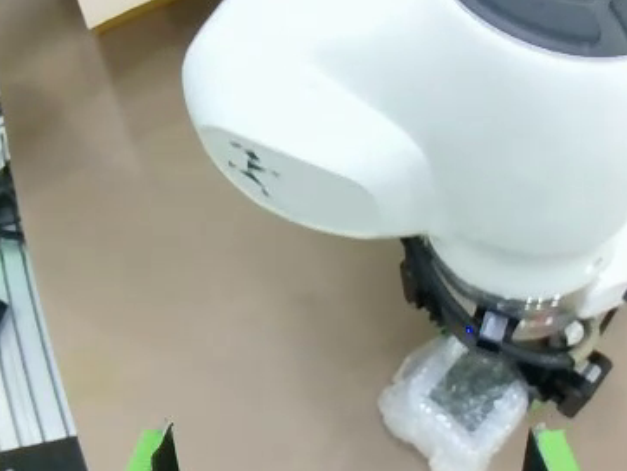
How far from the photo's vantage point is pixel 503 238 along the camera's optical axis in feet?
0.65

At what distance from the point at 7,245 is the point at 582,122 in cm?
74.1

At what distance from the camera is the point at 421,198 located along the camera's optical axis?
19.6 centimetres

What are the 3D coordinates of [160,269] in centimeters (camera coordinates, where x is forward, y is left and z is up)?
(53.2, 13.3, -2.9)

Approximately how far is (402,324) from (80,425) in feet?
0.91

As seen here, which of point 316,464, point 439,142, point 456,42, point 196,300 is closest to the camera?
point 456,42

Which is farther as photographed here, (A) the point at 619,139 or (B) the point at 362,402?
(B) the point at 362,402

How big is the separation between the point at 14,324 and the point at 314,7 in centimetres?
63.6

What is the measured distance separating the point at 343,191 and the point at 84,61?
1.869 feet

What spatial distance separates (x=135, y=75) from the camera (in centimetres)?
64.3

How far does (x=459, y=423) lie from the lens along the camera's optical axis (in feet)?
1.31

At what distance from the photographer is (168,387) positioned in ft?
1.58

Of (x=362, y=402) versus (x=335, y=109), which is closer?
(x=335, y=109)

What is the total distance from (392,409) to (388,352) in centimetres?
7.2

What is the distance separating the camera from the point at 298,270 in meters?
0.52

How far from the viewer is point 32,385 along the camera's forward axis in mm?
644

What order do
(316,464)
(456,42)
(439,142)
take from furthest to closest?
(316,464), (439,142), (456,42)

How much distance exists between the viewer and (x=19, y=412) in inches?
24.77

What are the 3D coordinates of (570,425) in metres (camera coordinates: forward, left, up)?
(0.440, -0.199, -0.145)

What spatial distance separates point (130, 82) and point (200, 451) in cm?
39.2

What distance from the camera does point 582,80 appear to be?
14.1cm

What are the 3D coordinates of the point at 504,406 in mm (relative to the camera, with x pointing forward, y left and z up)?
(403, -131, -116)

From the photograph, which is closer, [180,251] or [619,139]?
[619,139]
